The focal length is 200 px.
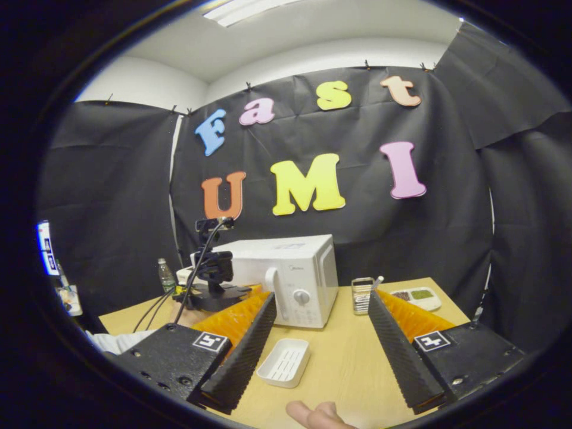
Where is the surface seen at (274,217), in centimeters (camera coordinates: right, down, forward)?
(-6.0, 1.9, 96.9)

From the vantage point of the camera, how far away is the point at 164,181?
3.507 ft

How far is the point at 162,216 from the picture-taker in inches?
40.09

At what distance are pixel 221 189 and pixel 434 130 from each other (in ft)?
3.975

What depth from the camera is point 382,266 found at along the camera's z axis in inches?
29.56

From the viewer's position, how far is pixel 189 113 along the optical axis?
1305 millimetres

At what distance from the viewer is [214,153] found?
1.134m

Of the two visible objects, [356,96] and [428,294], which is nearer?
[428,294]

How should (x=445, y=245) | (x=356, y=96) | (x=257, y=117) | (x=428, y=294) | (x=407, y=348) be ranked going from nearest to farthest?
1. (x=407, y=348)
2. (x=428, y=294)
3. (x=445, y=245)
4. (x=356, y=96)
5. (x=257, y=117)

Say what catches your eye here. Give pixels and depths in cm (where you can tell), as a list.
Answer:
- mesh cup (362, 295)
- microwave (289, 268): 43.3 cm
- wooden table (343, 357): 28.7 cm
- white ribbed tray (283, 362): 26.8 cm

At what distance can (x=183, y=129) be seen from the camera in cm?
129.7

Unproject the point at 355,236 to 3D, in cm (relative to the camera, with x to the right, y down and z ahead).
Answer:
(30.6, 11.3, 80.2)

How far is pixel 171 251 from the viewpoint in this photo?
3.476 feet

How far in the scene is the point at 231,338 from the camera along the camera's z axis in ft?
0.261

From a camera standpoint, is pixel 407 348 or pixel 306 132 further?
pixel 306 132

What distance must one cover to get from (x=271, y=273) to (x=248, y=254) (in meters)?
0.101

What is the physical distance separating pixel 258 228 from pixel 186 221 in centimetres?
55.2

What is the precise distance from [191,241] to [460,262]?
151.5 cm
